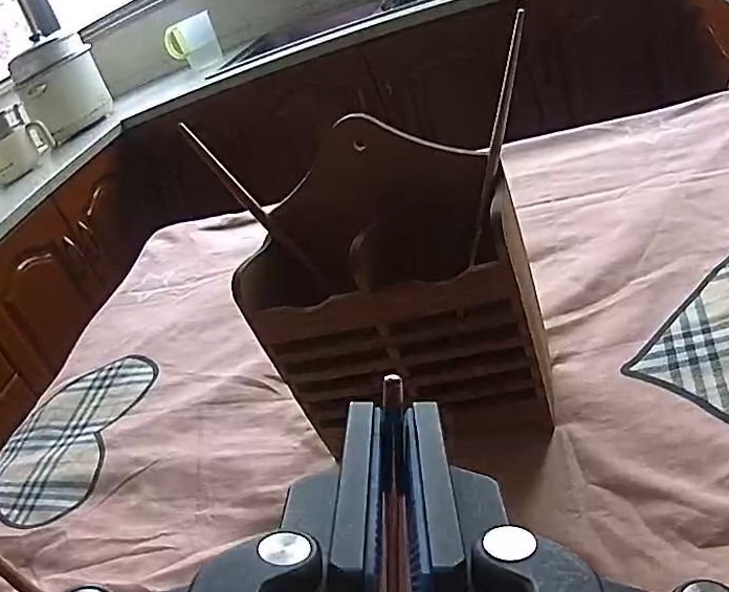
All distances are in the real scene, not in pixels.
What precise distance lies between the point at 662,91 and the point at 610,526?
1307 millimetres

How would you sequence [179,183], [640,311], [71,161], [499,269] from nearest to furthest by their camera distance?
[499,269] → [640,311] → [71,161] → [179,183]

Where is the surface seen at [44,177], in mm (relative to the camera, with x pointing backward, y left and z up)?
(-1427, 787, 279)

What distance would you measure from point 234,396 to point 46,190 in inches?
45.21

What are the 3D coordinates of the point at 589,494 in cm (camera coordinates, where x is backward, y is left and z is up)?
(-31.0, -11.5, -10.4)

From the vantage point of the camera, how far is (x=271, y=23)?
1.952 m

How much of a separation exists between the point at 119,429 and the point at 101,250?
1150 mm

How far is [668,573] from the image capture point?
25.1cm

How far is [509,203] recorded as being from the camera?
1.047 ft

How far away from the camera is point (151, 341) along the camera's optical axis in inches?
24.39

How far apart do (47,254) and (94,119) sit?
59.6cm

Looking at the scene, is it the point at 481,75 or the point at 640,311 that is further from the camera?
the point at 481,75

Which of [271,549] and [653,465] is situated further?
[653,465]

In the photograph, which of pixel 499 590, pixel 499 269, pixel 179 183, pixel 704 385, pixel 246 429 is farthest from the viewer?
pixel 179 183

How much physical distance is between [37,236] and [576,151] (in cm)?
121.3

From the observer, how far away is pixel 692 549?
256mm

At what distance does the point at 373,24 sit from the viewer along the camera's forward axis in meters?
1.371

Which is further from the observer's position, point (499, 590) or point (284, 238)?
point (284, 238)

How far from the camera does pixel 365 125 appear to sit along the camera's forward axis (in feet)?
1.132

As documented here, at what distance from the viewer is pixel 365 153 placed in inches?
13.84

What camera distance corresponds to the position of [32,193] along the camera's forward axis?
134.5 centimetres

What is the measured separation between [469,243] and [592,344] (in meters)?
0.119

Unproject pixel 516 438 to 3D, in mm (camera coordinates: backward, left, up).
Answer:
(-362, -88, -83)
